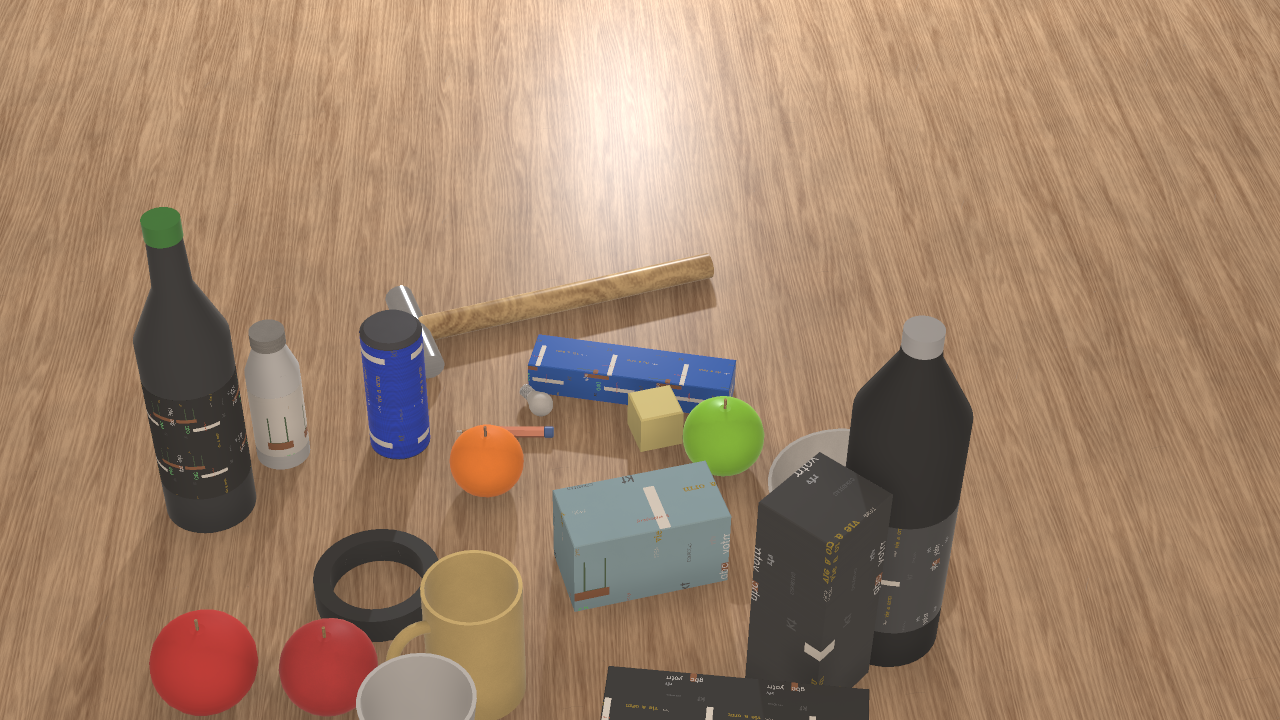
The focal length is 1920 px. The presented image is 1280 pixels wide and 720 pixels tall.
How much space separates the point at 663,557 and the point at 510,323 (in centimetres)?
37.9

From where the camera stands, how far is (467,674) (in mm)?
1369

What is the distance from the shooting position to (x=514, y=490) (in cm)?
167.1

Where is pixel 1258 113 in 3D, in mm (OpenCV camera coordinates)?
(689, -275, 2144)

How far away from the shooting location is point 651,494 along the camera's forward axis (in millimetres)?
1561

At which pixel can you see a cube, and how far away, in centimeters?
(655, 418), 168.7 centimeters

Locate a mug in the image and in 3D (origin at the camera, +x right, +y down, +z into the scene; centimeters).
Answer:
(475, 644), at (-12.1, 20.9, 141.7)

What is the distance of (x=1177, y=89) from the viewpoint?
2.179m

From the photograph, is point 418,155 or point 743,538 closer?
point 743,538

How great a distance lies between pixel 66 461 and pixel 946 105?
1.031m

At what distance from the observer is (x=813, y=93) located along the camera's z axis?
2162 mm

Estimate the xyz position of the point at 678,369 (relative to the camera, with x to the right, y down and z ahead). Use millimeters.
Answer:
(35, 9, 1744)

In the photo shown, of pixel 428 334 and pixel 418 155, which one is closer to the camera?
pixel 428 334

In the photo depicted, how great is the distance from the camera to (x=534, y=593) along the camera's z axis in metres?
1.579

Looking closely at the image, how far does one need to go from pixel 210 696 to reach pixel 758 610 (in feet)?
1.362

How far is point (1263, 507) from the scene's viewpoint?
1668 mm

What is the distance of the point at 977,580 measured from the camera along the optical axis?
1.597 metres

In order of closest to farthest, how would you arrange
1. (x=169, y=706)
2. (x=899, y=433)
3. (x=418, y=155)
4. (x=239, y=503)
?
(x=899, y=433), (x=169, y=706), (x=239, y=503), (x=418, y=155)

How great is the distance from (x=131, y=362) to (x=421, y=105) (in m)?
0.499
